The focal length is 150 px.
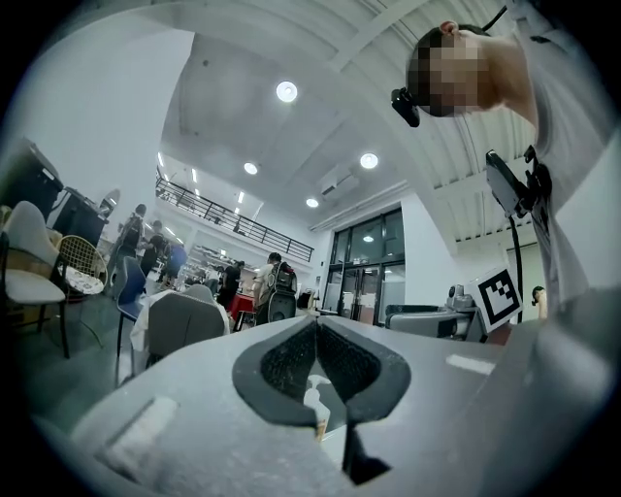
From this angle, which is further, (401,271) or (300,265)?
(300,265)

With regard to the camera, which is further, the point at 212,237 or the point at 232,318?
the point at 212,237

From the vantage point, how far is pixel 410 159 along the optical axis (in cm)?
117.1

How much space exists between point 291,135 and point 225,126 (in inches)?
99.19

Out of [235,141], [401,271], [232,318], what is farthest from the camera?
[235,141]

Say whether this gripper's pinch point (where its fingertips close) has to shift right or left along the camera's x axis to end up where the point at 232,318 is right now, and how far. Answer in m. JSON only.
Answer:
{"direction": "left", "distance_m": 1.341}

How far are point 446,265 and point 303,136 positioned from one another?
5.538m

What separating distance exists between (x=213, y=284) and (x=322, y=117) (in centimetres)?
608.1

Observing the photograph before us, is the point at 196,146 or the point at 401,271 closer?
the point at 401,271

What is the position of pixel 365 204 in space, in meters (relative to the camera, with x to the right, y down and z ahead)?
(2.013, -1.504, 5.340)

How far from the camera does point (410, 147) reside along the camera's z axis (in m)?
1.130

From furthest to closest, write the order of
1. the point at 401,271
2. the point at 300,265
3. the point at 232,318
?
the point at 300,265 → the point at 401,271 → the point at 232,318

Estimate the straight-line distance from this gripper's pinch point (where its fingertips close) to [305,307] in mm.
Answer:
5967

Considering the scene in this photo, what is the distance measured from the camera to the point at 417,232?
11.545ft

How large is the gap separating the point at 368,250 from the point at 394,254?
3.572 feet

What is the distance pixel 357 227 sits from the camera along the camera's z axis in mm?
6144

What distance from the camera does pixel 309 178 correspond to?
5.891m

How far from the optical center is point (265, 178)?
6.171 m

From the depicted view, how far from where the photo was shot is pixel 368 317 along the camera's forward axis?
4090mm

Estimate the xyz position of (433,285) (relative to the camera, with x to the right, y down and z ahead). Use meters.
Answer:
(2.769, 0.976, 2.748)

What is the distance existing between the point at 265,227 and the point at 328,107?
515.8 cm

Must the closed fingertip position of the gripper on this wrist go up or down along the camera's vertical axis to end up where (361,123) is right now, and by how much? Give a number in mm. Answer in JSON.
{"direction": "up", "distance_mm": 1076}

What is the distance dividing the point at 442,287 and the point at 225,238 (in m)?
6.793

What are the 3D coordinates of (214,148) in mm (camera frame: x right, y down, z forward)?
(-4073, -3986, 4803)

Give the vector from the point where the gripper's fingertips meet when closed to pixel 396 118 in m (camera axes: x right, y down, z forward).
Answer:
(0.764, -1.206, 0.888)

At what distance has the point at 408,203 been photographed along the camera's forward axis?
4072mm

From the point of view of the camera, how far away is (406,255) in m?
3.587
